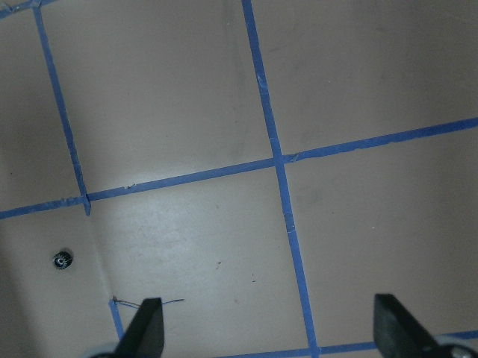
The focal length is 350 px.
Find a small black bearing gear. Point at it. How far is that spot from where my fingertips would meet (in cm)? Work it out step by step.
Where the fingertips would meet: at (266, 306), depth ≈ 16.0 cm
Small black bearing gear: at (63, 259), depth ≈ 44.8 cm
Ahead = object depth − fingertip depth = 44.8 − 16.0 = 28.8 cm
Right of the fingertips ≈ -24.4 cm
Down from the fingertips ≈ 4.7 cm
Total distance = √(ahead² + right² + down²) = √(28.8² + (-24.4)² + 4.7²) = 38.0 cm
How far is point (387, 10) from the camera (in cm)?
35.6
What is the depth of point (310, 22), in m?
0.37
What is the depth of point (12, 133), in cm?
43.2
